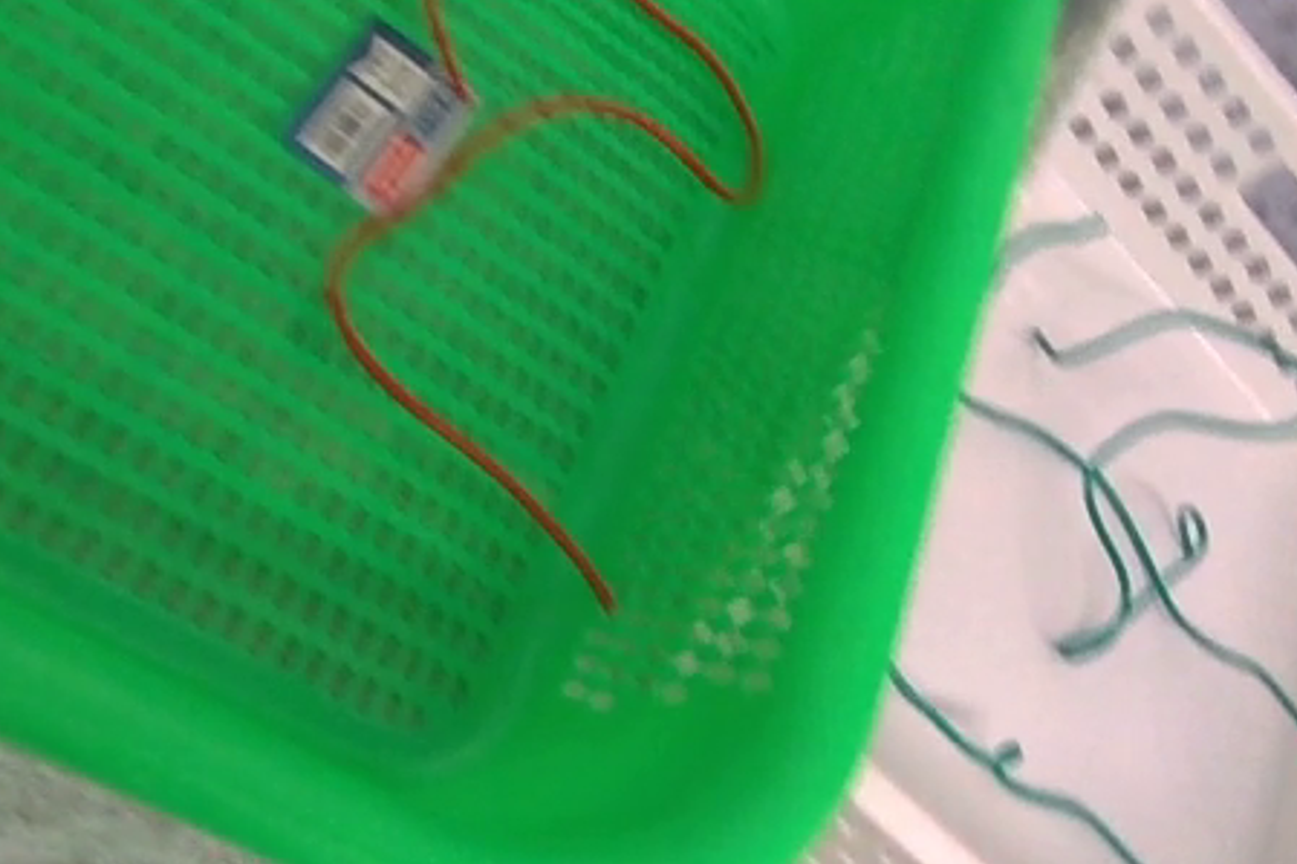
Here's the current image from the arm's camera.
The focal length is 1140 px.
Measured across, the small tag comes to 3 cm.
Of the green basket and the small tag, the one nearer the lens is the green basket.
